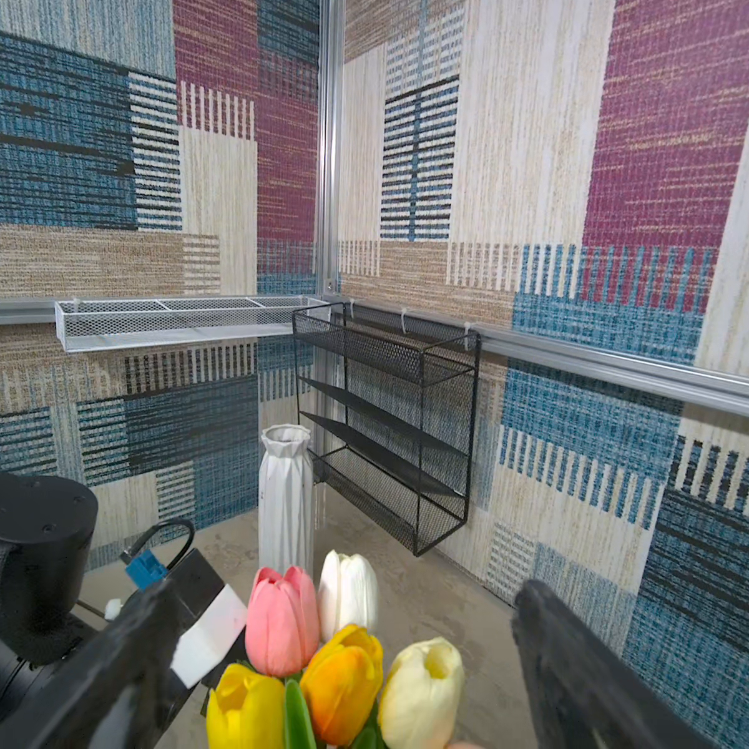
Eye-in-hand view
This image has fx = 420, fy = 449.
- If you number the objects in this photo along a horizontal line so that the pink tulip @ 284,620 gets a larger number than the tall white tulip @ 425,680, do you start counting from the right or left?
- right
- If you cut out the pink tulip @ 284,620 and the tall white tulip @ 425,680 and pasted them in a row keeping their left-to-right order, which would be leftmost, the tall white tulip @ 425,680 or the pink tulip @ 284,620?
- the pink tulip
